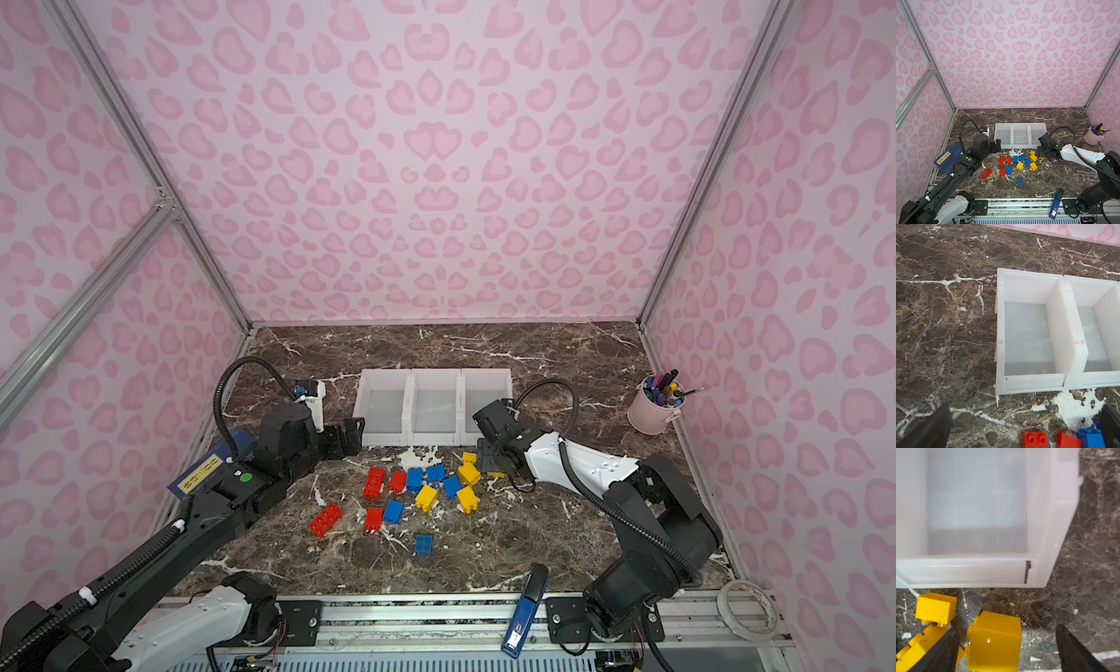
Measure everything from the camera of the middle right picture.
**Teleop check — nudging the hand 25 mm forward, would it still be short of the blue brick at pixel <1092, 445>? Return a boolean.**
True

**Tell me whether the hand should shift up or down, as the wrist camera sees it, to point at the blue brick at pixel <1092, 445>.**
Down.

**What forward distance along the gripper's axis separates the fingertips from the red brick at pixel <1035, 446> in millimetres?**
60 mm.

**Does the red brick at pixel <1035, 446> lie on the left-hand or right-hand side of the gripper?**
Right.

**Right or left: which way to slide the gripper toward the blue brick at pixel <1092, 445>?**
Right.

**Looking at the wrist feed, should the fingers be moved up or down to point at the red brick at pixel <1035, 446>?**
Down.

